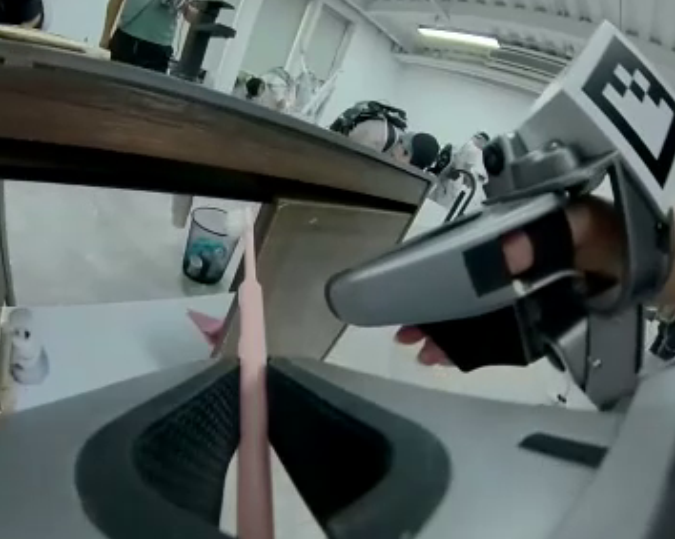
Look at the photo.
Where along the depth axis is point x=199, y=349, counting from the camera? Roughly is fine.
611 millimetres
In this picture, how far from the camera is point x=254, y=343? Roughly is fine.
123 millimetres
Would you say point x=275, y=6 lies more than 7000 millimetres from where the camera is? Return a boolean.
False
What's the distance from my viewpoint to point x=462, y=288? Roughly is fine.
116 millimetres
Is it the case that point x=77, y=208 lies farther from the camera than point x=420, y=29? Return a boolean.
False
